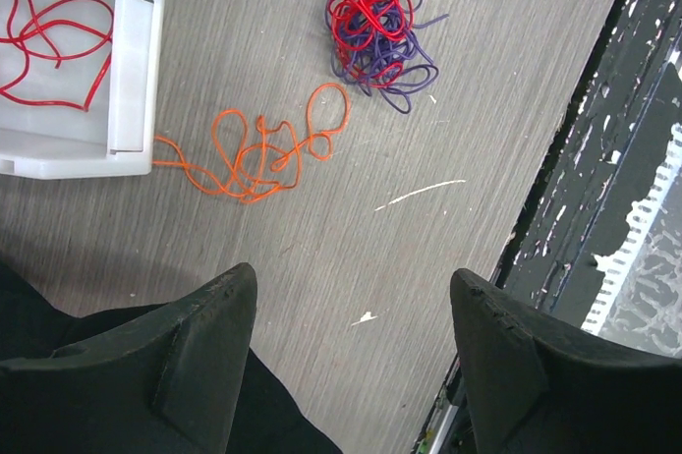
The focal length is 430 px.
Gust hitting the white bin located at (x=29, y=141) on its centre-facing side: would it move left or right in the photo?
Left.
Which way does the white bin located at (x=29, y=141) travel if it's shoved outward, away from the photo's middle, left or right?
Left.
